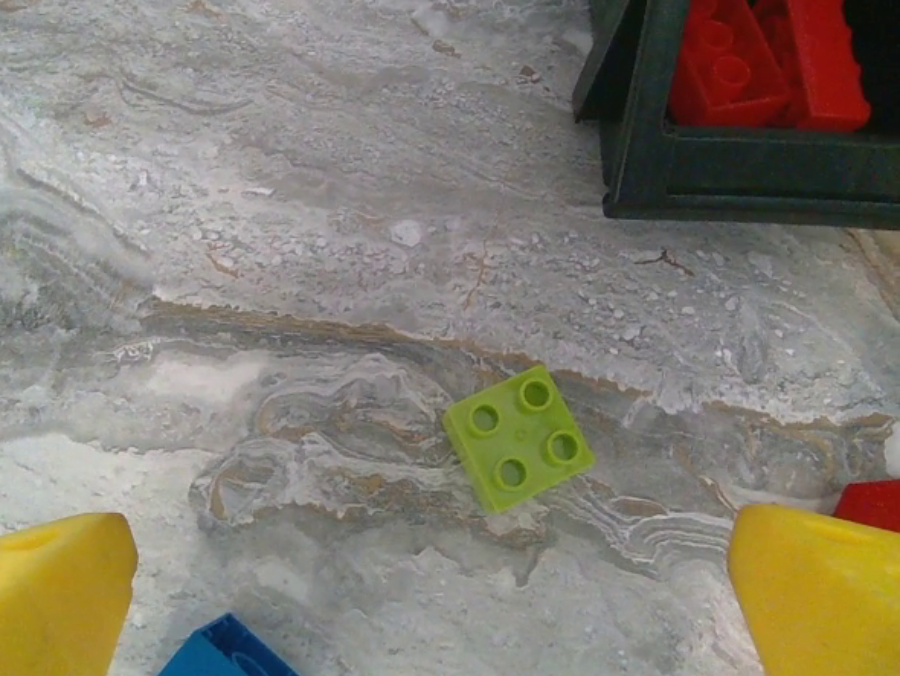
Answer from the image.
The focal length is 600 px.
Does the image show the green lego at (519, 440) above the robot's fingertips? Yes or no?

yes

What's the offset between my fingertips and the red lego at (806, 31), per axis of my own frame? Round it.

right: 0.13 m; up: 0.07 m; forward: 0.16 m

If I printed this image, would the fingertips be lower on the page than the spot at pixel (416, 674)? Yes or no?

no

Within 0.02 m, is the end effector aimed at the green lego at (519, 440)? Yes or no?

no

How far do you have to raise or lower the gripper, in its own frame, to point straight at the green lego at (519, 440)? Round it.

down: 0.03 m

